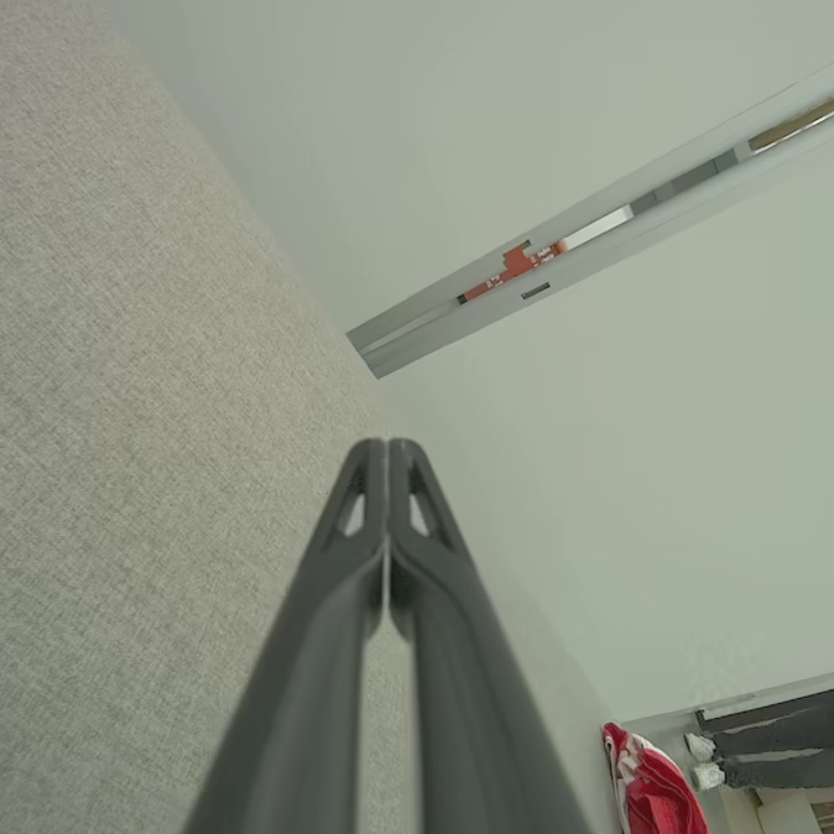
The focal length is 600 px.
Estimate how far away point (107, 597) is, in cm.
19.3
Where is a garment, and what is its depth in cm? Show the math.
Position in the image: (663, 818)
Opposite edges: (622, 819), (697, 799)
Size in pixels = sqrt((697 - 622)^2 + (819 - 799)^2) = 78 px
Actual size ≈ 6.7 cm
Depth = focal length * actual size / size in pixels = 600 * 6.7 / 78 = 51.5 cm
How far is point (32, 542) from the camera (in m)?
0.180
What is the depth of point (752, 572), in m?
0.951
